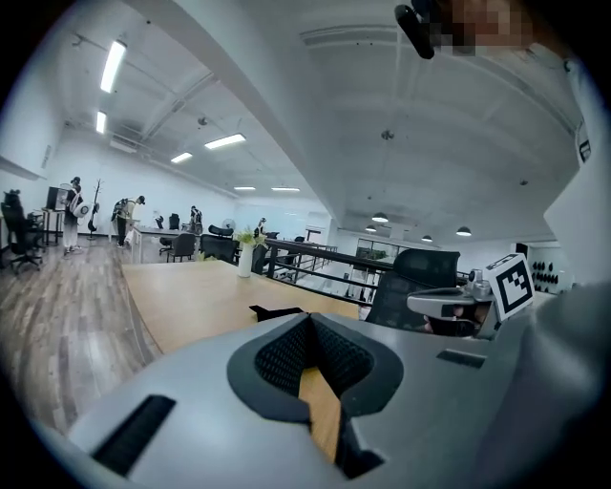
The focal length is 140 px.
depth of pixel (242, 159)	4.412 m
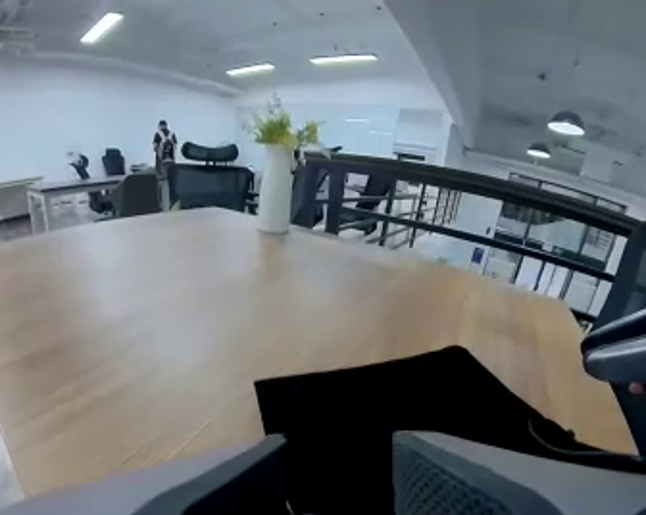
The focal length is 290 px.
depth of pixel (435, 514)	0.060 m
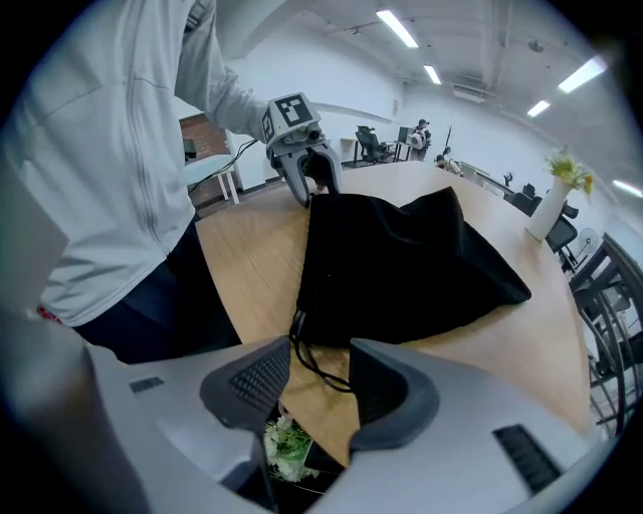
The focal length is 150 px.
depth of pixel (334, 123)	2.696 m
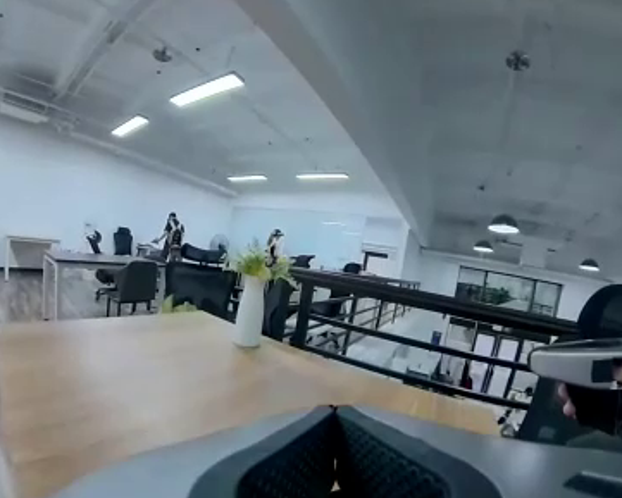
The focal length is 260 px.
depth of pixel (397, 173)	2.852 m
